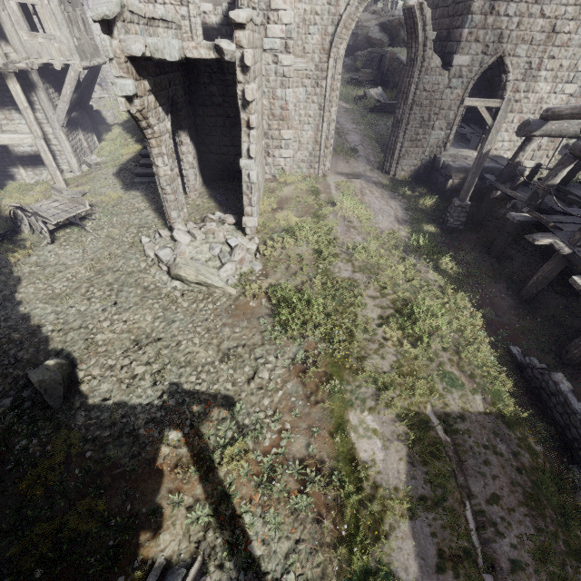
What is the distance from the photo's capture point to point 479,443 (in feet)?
21.3

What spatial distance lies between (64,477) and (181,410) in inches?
96.0

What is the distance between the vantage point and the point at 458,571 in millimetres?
5031

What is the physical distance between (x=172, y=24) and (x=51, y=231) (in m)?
9.57

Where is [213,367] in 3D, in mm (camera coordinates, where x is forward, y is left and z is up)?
(7754, 2048, -2048)

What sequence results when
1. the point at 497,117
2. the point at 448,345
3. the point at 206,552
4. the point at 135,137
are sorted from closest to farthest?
the point at 206,552, the point at 448,345, the point at 497,117, the point at 135,137

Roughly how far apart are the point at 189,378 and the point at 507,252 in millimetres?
12651

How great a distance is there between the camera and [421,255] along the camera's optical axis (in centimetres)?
1114

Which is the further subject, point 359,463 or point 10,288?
point 10,288

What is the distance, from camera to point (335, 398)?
23.7ft

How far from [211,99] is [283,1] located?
4594 mm

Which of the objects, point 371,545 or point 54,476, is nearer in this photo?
point 371,545

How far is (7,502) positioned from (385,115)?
93.7 feet

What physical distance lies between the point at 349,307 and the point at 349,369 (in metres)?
2.20

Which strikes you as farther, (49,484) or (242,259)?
(242,259)

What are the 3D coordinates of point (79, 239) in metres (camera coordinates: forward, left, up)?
(12.03, 8.74, 2.12)

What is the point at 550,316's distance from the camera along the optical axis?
9359 millimetres

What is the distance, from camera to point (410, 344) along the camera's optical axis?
834cm

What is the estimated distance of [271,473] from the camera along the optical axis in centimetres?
601

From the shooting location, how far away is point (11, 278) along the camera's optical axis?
10.4 m

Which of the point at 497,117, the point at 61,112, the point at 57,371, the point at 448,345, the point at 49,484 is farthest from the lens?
the point at 61,112

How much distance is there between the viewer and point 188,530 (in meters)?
5.39

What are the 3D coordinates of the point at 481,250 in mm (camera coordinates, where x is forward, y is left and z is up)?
(11734, -7719, 1632)
